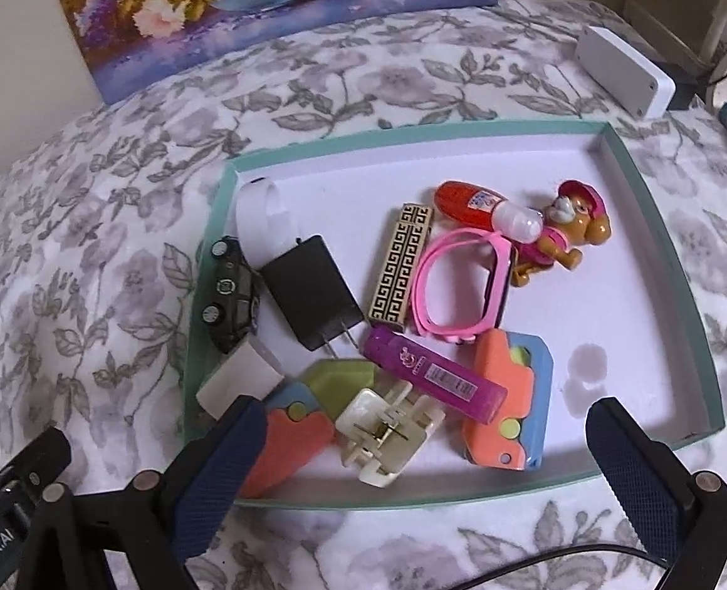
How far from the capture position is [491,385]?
6.52 inches

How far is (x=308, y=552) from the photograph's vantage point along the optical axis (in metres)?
0.177

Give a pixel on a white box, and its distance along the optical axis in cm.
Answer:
[626, 71], 24.5 cm

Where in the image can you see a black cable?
(480, 579)

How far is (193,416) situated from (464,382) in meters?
0.150

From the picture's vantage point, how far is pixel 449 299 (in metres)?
0.221

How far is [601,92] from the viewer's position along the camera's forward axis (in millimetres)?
281

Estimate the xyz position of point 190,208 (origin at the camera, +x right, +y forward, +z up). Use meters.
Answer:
(-0.149, 0.300, 0.071)

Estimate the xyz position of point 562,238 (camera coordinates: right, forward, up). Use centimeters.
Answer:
(11.1, 19.5, 3.2)

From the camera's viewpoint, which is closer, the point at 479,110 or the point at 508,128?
the point at 508,128

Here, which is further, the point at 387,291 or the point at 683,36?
the point at 683,36

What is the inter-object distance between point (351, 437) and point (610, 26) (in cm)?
55.6

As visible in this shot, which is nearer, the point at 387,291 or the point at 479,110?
the point at 387,291

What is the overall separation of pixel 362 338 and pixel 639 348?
0.166 m

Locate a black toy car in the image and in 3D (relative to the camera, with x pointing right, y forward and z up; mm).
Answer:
[229,283], at (-80, 219, 6)

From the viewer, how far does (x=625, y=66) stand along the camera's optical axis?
0.244 m

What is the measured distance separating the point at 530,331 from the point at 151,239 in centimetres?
30.3

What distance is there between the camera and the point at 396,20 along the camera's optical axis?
38.4cm

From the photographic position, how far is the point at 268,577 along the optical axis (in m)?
0.173

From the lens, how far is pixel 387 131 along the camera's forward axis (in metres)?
0.253

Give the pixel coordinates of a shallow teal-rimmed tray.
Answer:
[655,220]
